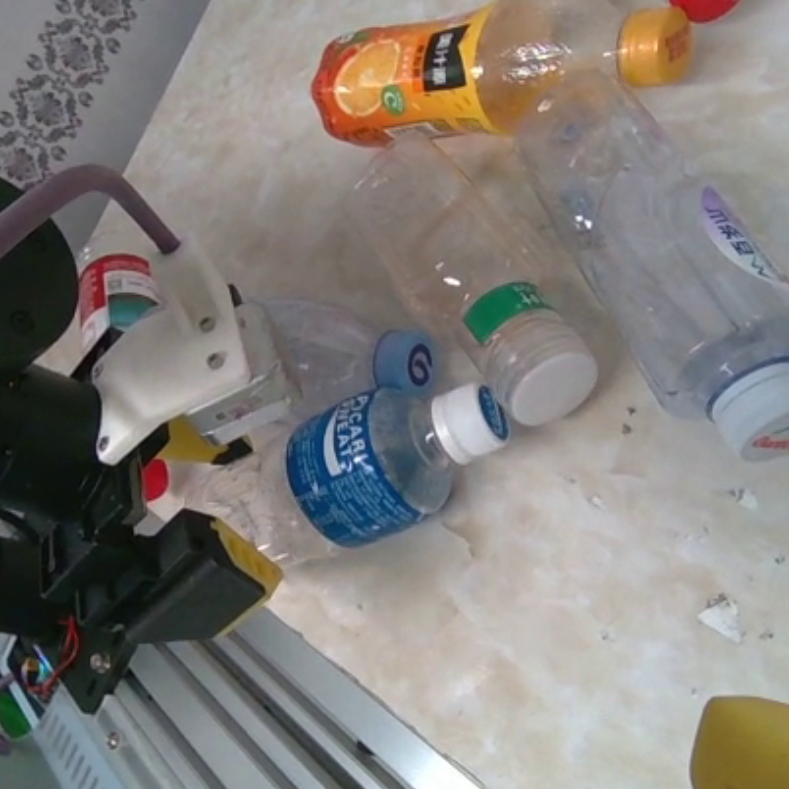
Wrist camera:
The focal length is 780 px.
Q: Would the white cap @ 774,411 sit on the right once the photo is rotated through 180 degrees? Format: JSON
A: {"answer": "no"}
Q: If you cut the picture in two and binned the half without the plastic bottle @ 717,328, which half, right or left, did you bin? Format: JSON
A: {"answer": "left"}
